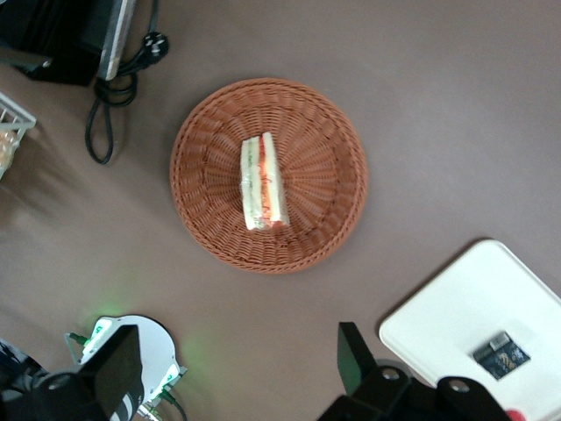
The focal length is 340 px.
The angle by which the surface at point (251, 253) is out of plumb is 32 degrees.
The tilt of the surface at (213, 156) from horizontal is 3 degrees.
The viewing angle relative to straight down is 17 degrees.
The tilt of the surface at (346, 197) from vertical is 29 degrees.
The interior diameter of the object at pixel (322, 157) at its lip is 11 inches.
